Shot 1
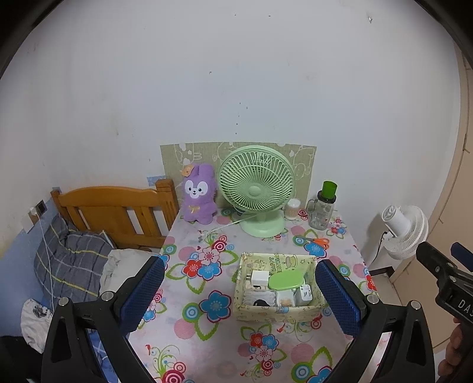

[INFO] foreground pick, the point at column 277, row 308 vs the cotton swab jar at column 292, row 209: the point at column 277, row 308
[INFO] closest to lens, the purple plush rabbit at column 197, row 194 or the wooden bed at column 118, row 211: the purple plush rabbit
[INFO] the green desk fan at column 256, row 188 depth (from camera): 0.474 meters
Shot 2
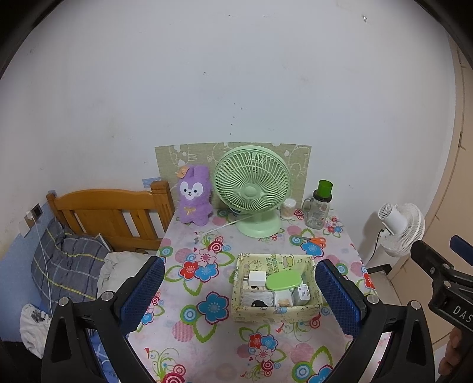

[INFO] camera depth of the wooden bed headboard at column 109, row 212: 0.752 meters
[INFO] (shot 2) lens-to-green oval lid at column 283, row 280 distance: 0.427 meters
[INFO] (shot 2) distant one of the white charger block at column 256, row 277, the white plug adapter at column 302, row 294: the white charger block
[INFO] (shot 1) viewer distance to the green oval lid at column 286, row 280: 0.426 meters
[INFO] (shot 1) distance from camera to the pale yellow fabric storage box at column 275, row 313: 0.326 meters
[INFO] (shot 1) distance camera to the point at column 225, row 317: 0.394 meters
